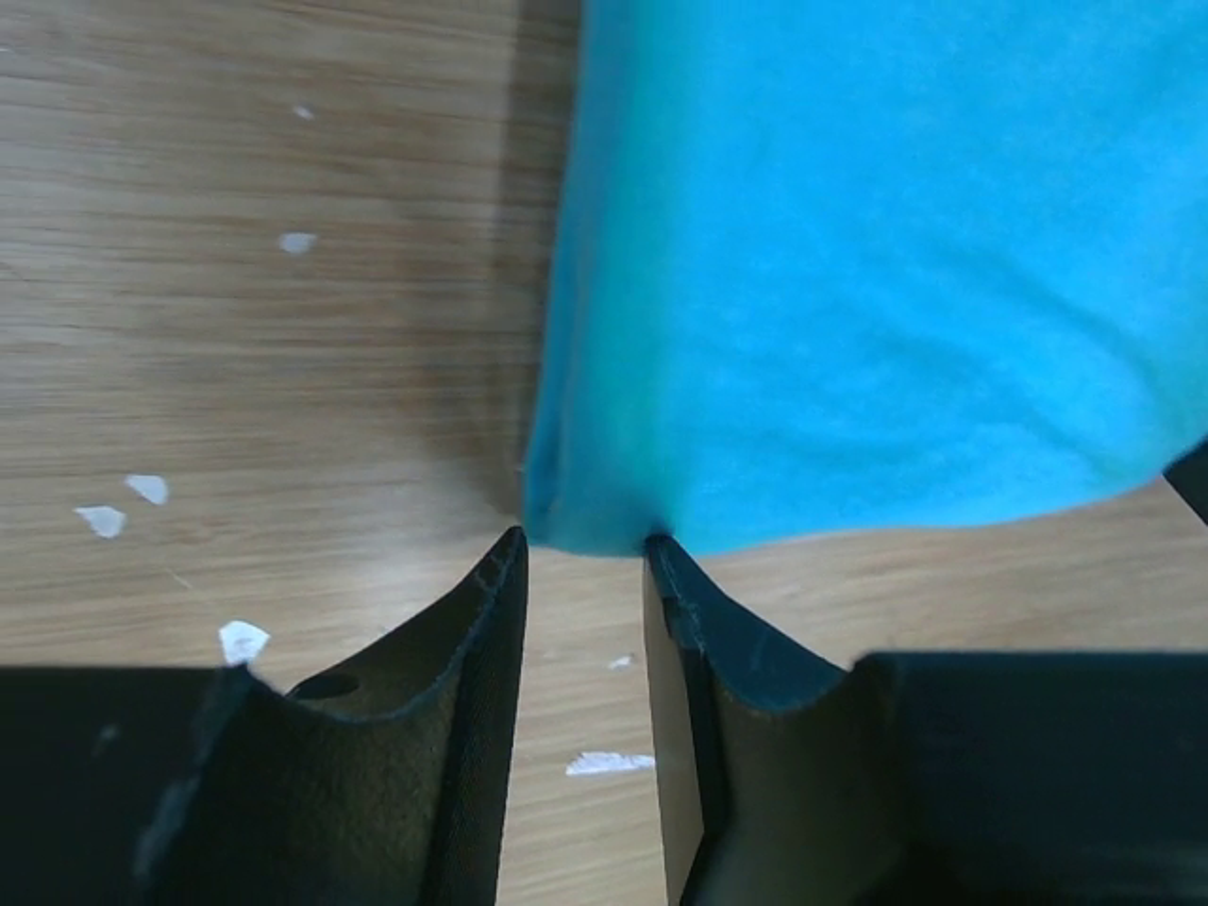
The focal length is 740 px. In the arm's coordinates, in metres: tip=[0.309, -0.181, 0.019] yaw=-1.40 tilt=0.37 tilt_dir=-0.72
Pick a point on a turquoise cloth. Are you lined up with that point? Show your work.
Turquoise cloth: at (878, 282)
Going straight down, the gripper lands at: (586, 540)
Gap right in the picture: about 0.053 m
Gap up in the picture: about 0.052 m
Picture right, in the arm's axes = (cos(yaw), sin(yaw)) = (cos(-1.40), sin(-1.40)) = (0.170, -0.985)
Picture up, in the arm's axes = (-sin(yaw), cos(yaw)) = (0.985, 0.170)
Move = gap right * picture right + gap up * picture up = 0.053 * (0.170, -0.985) + 0.052 * (0.985, 0.170) = (0.060, -0.043) m
New position = tip + move = (0.309, -0.181) + (0.060, -0.043) = (0.369, -0.224) m
Distance to move = sqrt(0.060^2 + (-0.043)^2) = 0.074 m
Lined up (within 0.02 m)? 0.074 >= 0.02, so no
